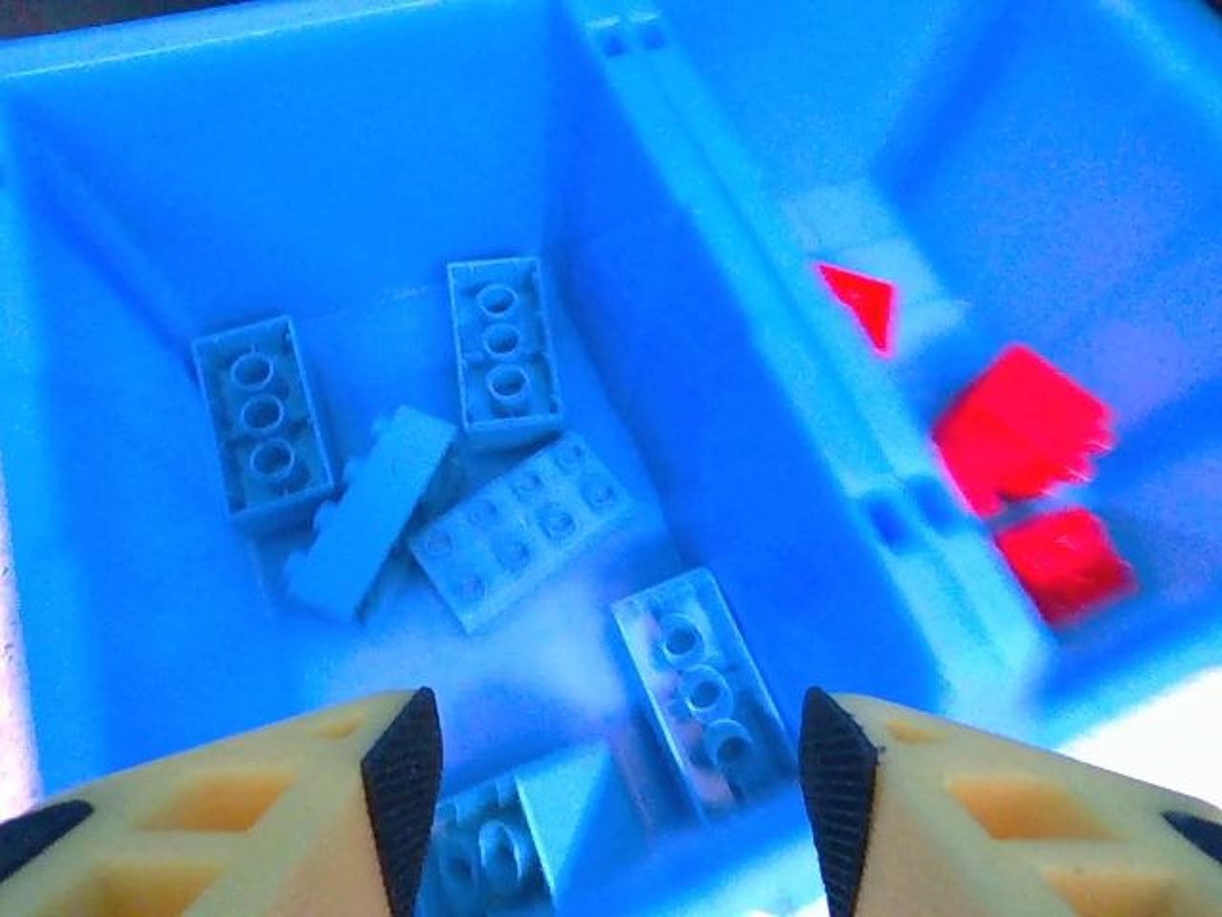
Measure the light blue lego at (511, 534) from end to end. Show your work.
Real span ≈ 6.2 cm
Edge pixels: (437, 590), (602, 466)
Apparent span = √((602 − 437)² + (590 − 466)²) = 206 px
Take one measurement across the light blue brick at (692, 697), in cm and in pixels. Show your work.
Real span ≈ 3.2 cm
Edge pixels: (652, 717), (755, 668)
Apparent span = √((755 − 652)² + (717 − 668)²) = 114 px
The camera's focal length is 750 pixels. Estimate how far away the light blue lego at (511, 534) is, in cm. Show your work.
Depth = focal length × real span / apparent span = 750 × 6.2 / 206 = 22.6 cm
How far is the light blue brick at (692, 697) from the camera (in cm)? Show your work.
Depth = focal length × real span / apparent span = 750 × 3.2 / 114 = 21.1 cm
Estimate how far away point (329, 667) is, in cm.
22.0
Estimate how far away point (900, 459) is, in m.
0.146
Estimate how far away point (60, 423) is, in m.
0.134
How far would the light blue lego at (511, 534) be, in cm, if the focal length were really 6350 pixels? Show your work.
Depth = focal length × real span / apparent span = 6350 × 6.2 / 206 = 191.1 cm
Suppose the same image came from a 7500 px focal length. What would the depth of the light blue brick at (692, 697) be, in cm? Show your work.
Depth = focal length × real span / apparent span = 7500 × 3.2 / 114 = 210.5 cm
